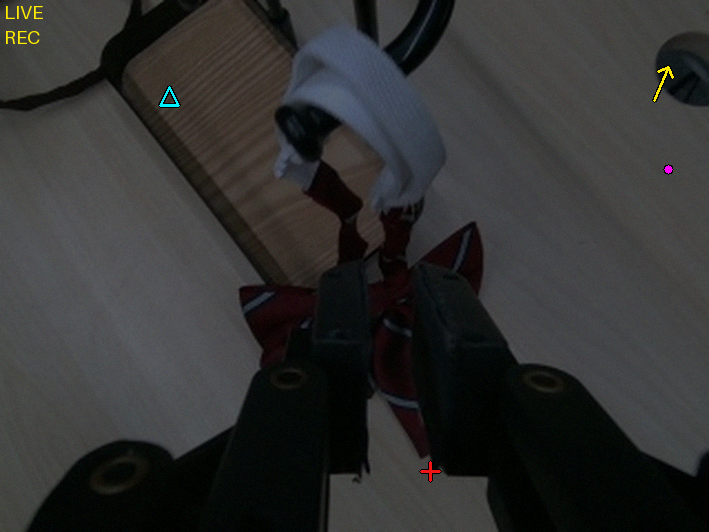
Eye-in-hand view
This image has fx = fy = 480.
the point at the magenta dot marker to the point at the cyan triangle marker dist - 308 millimetres.
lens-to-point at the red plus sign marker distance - 273 millimetres.
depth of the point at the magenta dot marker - 294 millimetres.
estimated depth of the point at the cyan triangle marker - 297 millimetres.
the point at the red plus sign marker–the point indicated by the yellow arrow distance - 290 millimetres.
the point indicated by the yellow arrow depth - 310 millimetres.
